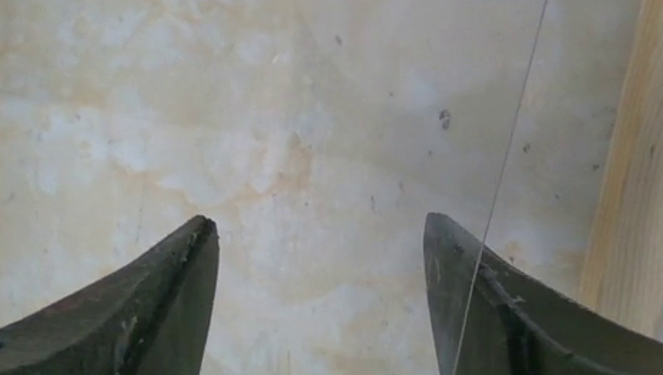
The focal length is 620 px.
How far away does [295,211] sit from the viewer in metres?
0.220

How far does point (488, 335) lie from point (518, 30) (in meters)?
0.108

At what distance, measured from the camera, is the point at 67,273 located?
0.938ft

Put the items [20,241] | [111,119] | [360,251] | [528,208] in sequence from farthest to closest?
[20,241]
[111,119]
[360,251]
[528,208]

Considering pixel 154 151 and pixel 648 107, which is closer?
pixel 648 107

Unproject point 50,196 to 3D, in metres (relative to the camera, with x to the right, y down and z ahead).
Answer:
(-0.129, 0.004, 0.284)

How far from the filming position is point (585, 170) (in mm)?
171

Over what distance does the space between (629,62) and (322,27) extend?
3.74 inches

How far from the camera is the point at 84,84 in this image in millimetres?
262

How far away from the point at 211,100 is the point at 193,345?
0.123 metres

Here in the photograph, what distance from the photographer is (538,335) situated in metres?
0.080

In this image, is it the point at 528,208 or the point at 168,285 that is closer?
the point at 168,285

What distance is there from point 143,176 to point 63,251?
65mm

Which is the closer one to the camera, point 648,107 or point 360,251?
point 648,107

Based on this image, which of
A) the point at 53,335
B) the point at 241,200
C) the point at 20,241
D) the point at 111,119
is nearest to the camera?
the point at 53,335

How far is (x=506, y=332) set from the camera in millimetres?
84

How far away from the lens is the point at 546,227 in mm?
178

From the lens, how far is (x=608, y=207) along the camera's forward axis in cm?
16.9

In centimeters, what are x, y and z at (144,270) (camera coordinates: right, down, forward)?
(-3.2, 1.4, 10.7)

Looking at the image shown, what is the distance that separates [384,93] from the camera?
19.7 cm

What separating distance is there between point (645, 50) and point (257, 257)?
145mm

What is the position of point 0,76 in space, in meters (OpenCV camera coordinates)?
(-0.157, -0.053, 0.289)

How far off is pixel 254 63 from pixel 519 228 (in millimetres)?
107
